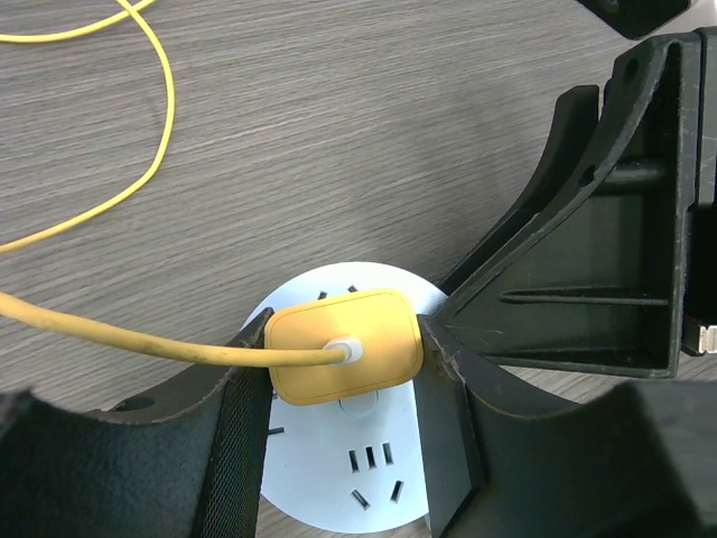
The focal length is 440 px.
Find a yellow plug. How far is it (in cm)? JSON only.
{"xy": [372, 324], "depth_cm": 12.0}
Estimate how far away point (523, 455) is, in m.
0.057
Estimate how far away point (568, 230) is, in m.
0.143
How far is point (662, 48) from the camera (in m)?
0.120
